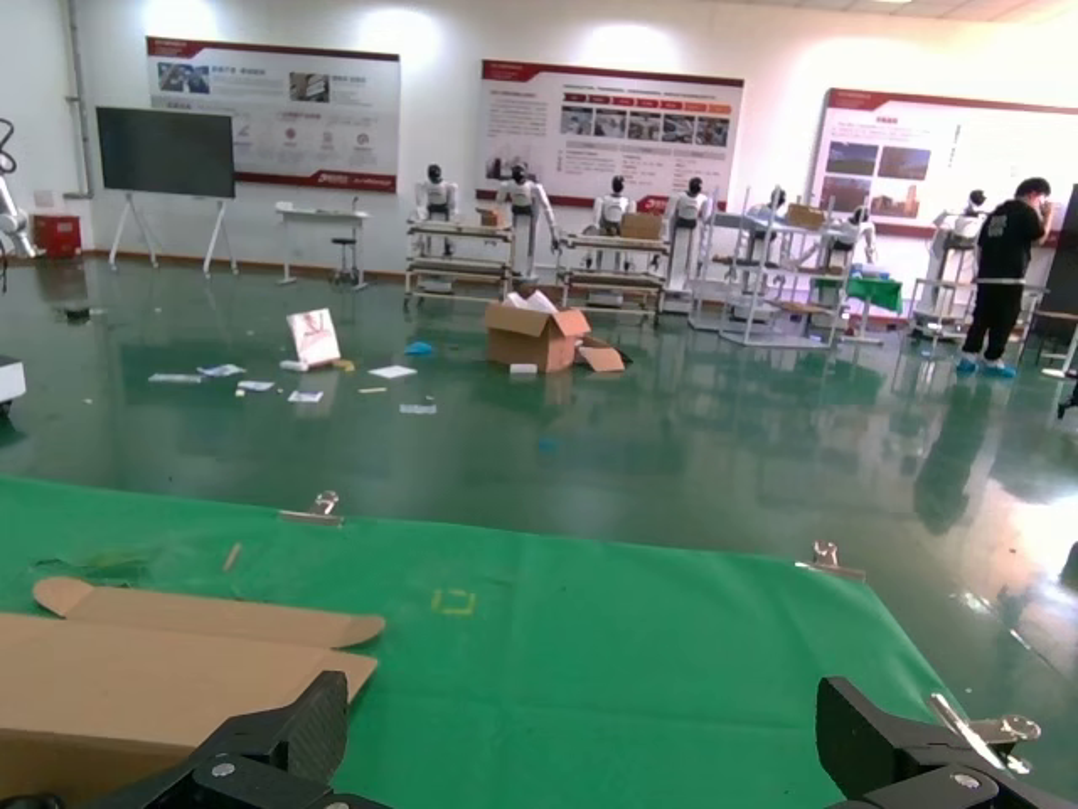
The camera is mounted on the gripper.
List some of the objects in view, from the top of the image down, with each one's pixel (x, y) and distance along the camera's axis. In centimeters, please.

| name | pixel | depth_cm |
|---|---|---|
| red and white poster | [300, 117] | 737.0 |
| red and white poster | [571, 128] | 747.2 |
| black flat screen monitor | [142, 150] | 716.4 |
| red and white poster | [910, 159] | 701.8 |
| white humanoid robot | [522, 194] | 705.9 |
| white humanoid robot | [437, 199] | 710.6 |
| white humanoid robot | [684, 211] | 694.4 |
| white standing desk | [290, 214] | 758.1 |
| brown cardboard box | [489, 218] | 661.9 |
| brown cardboard box | [634, 226] | 681.6 |
| red box | [58, 236] | 720.3 |
| metal rack | [501, 273] | 674.6 |
| black stool | [344, 273] | 772.2 |
| metal rack | [649, 287] | 677.3 |
| metal rack | [758, 287] | 659.3 |
| brown cardboard box | [546, 341] | 435.0 |
| brown cardboard box | [110, 695] | 43.5 |

